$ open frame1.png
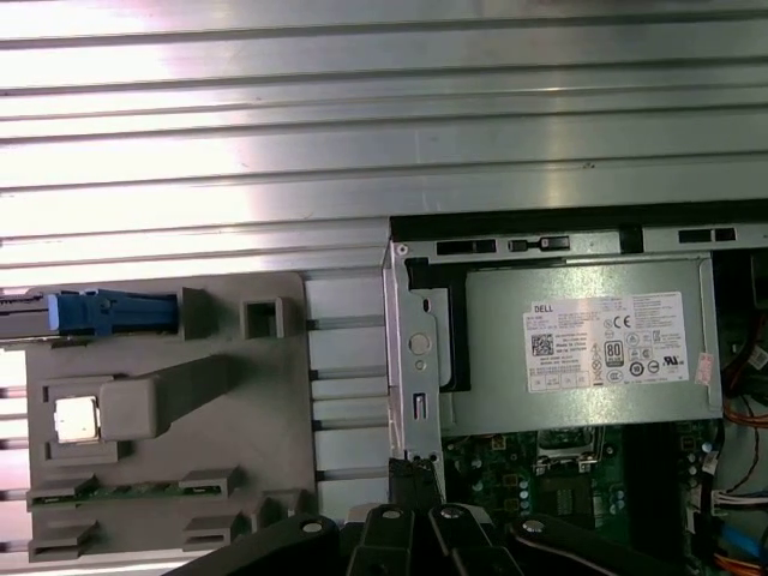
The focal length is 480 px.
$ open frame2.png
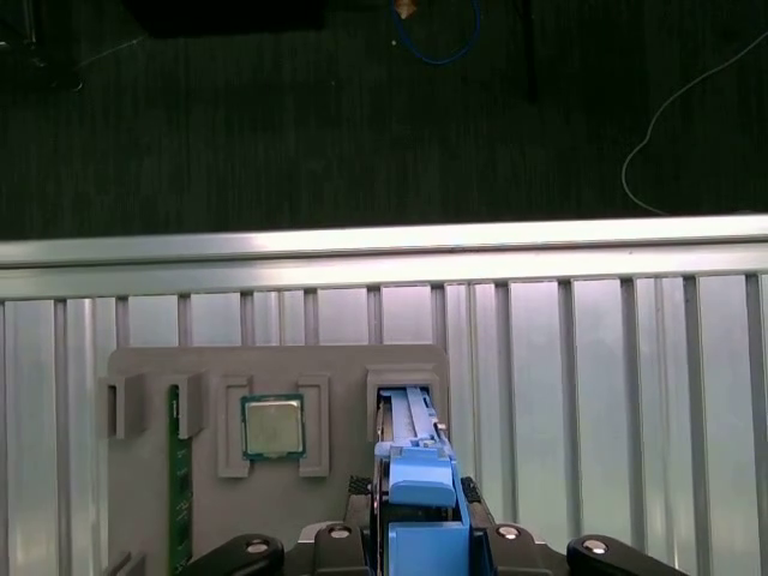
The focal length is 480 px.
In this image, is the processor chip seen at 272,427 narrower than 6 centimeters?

yep

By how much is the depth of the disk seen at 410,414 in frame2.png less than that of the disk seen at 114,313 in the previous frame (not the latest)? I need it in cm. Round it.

5 centimeters

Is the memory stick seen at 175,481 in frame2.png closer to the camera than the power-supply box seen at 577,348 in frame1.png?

nope

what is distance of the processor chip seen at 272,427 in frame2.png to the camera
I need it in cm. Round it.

~27 centimeters

